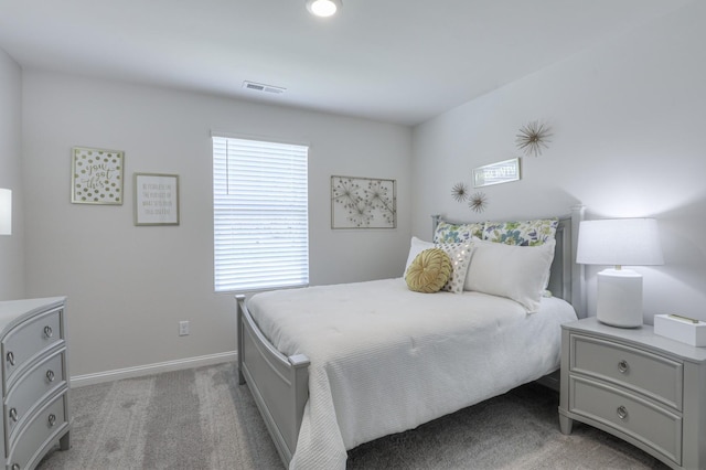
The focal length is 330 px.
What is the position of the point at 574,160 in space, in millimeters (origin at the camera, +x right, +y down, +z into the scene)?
(1597, -538, 2391)

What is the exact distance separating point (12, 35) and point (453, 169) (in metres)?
3.46

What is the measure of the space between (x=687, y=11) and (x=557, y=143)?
91 cm

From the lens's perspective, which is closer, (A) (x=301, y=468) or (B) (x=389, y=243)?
(A) (x=301, y=468)

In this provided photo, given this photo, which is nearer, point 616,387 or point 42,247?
point 616,387

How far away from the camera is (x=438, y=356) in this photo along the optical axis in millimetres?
1648

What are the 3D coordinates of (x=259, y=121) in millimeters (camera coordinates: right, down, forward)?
(-895, -1086, 3180)

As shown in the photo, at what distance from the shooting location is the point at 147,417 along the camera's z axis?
2.13 m

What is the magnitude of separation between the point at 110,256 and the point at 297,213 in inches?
63.4

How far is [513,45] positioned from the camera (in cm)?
222

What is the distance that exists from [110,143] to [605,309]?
12.1 feet

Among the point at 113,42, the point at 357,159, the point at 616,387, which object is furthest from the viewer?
the point at 357,159

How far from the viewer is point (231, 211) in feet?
10.2

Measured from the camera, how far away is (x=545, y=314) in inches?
83.2

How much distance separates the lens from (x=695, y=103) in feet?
5.97

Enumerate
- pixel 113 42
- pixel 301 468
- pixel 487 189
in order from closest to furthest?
pixel 301 468, pixel 113 42, pixel 487 189

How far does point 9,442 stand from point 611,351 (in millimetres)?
2819

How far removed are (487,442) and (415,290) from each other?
100 centimetres

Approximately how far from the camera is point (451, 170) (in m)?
3.43

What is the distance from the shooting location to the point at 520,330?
197 centimetres

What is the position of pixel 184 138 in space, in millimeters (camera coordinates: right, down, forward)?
(-1479, -849, 2910)

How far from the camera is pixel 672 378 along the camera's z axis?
1.54m

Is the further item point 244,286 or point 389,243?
point 389,243
